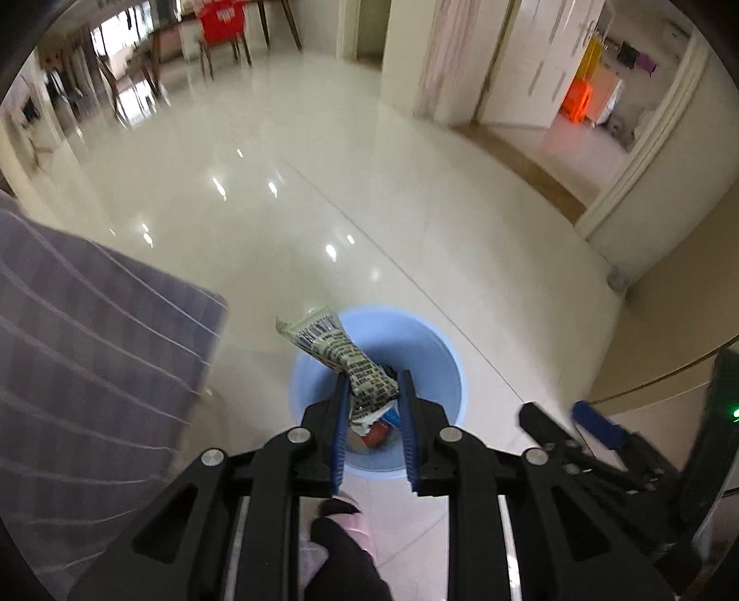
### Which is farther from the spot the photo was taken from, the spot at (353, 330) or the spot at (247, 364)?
spot at (247, 364)

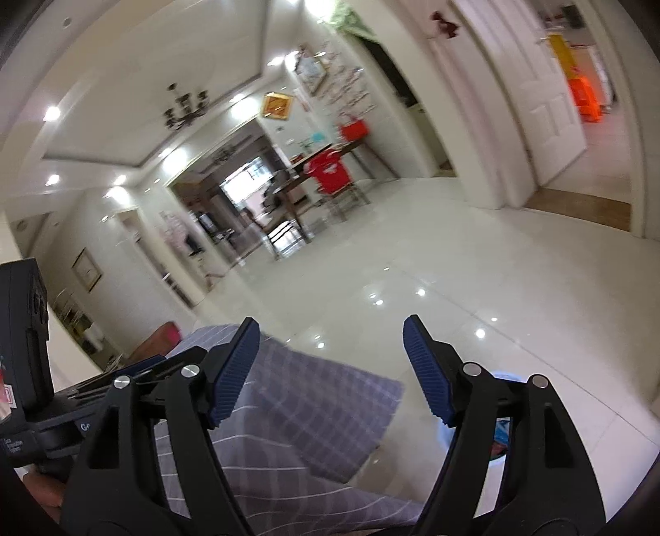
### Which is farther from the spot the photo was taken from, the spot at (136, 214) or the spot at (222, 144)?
spot at (222, 144)

